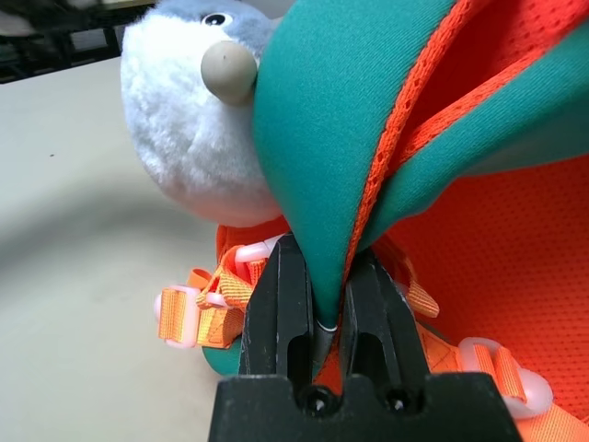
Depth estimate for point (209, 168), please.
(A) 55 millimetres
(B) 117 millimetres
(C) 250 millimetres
B
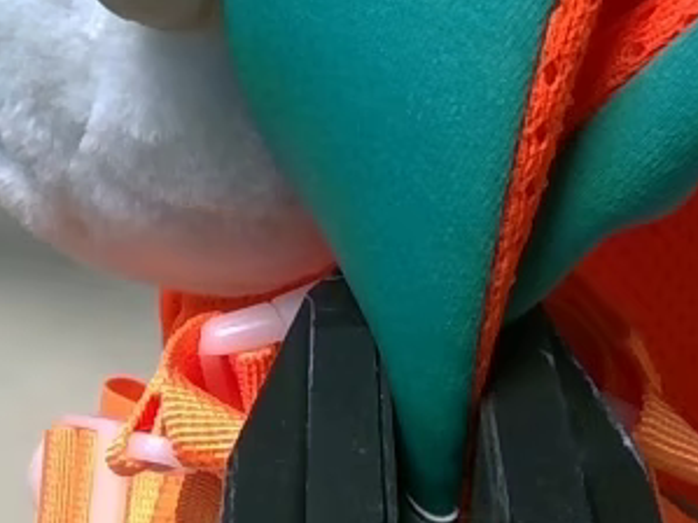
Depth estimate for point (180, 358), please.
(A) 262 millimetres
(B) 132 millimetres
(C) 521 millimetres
B
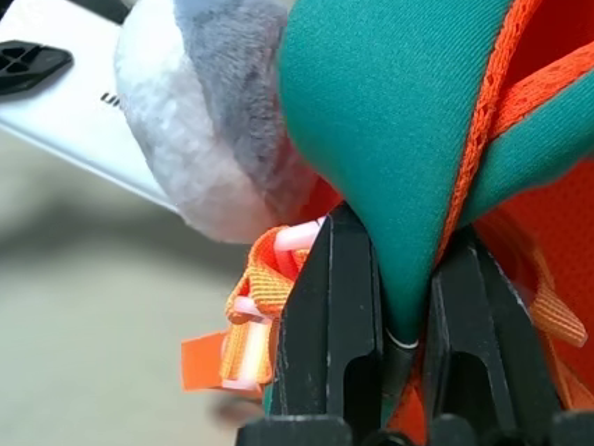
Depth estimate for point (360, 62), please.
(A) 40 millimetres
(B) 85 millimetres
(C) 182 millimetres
B
